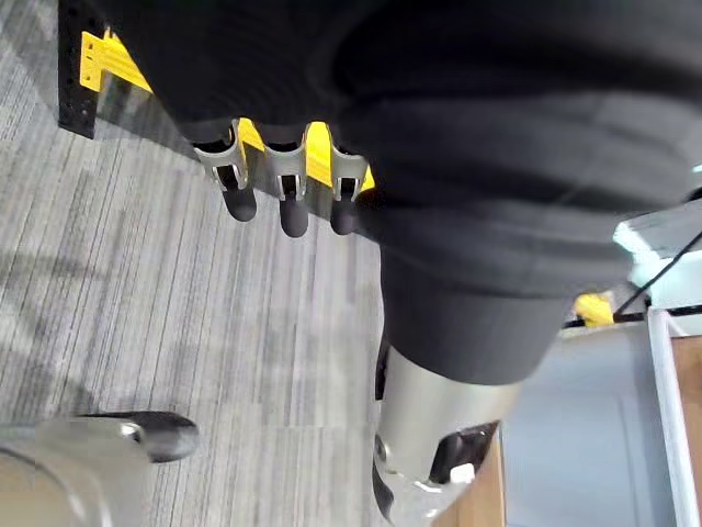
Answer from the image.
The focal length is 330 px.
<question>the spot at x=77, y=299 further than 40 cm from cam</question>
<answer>Yep</answer>
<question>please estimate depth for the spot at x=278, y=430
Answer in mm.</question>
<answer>About 655 mm.</answer>
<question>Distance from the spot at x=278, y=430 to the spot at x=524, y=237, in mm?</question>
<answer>694 mm or so.</answer>
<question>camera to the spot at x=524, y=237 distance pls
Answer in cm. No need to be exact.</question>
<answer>It's 6 cm away.</answer>
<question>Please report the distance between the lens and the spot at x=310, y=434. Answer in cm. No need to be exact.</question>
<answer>Close to 70 cm.</answer>
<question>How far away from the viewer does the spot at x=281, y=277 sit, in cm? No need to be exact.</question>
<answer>Depth: 71 cm.</answer>
